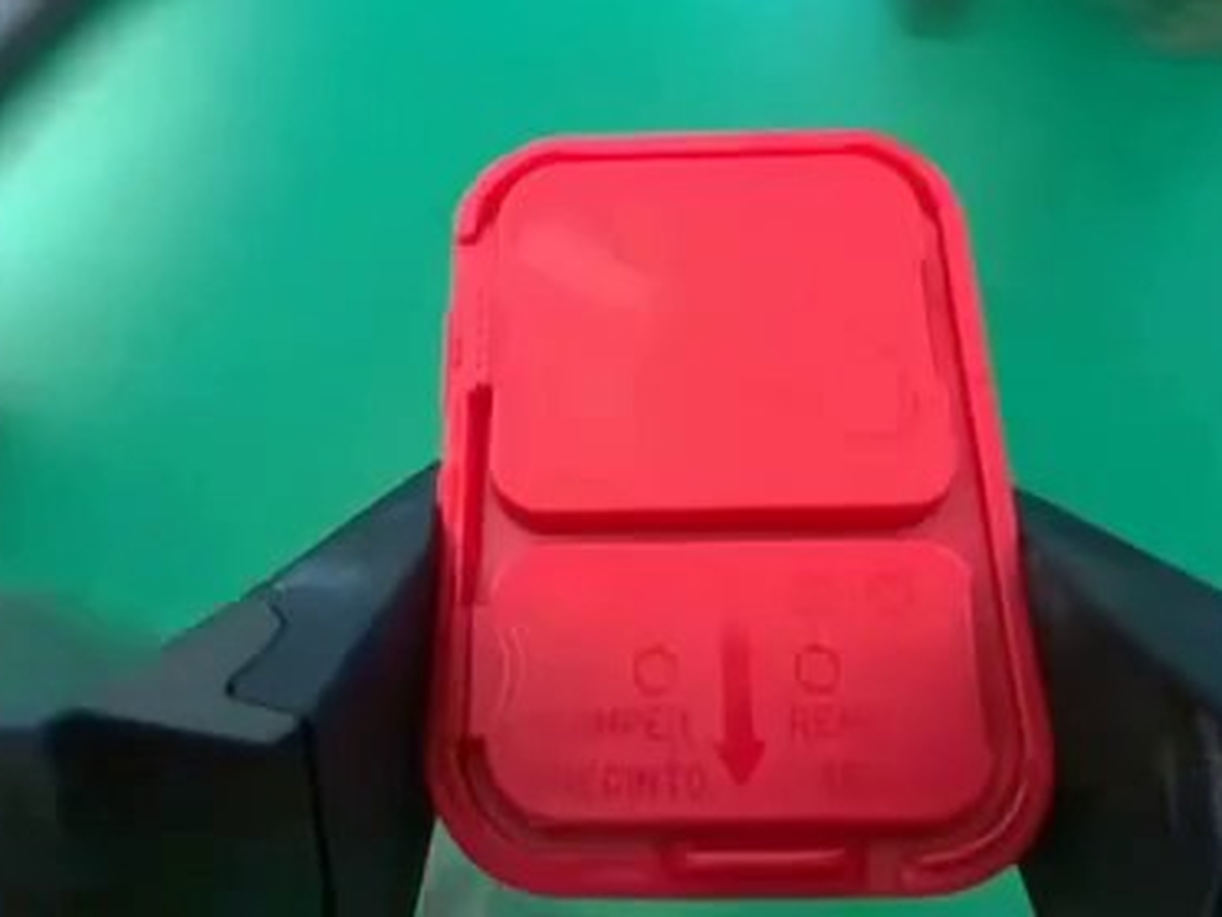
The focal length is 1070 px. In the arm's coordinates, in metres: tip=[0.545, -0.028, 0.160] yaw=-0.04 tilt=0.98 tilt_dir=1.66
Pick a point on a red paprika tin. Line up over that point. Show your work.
Red paprika tin: at (730, 507)
Going straight down, the gripper lands at: (689, 524)
Error right in the image ≈ 0.005 m
Error up in the image ≈ -0.011 m
Image right, in the arm's axes = (cos(yaw), sin(yaw)) = (cos(-0.04), sin(-0.04)) = (0.999, -0.040)
Image up, in the arm's axes = (-sin(yaw), cos(yaw)) = (0.040, 0.999)
Move = error right × image right + error up × image up = 0.005 × (0.999, -0.040) + (-0.011) × (0.040, 0.999) = (0.005, -0.011) m
Target = tip + move = (0.545, -0.028) + (0.005, -0.011) = (0.550, -0.039) m
Length of the move = √(0.005² + (-0.011)²) = 0.012 m
Lined up to begin with (within 0.02 m)? 0.012 < 0.02, so yes
